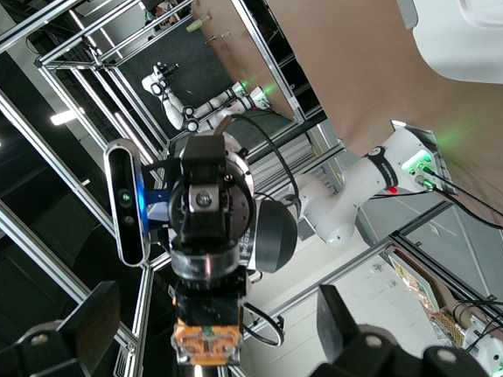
The left-right offset of the switch at 206,342 with respect to the end effector is 23 mm to the left.
Measured along the approach axis, the fingertips are short of the switch at 206,342 by 141 mm.
In the camera picture, the jaws need to travel toward the switch at 206,342 by going down.
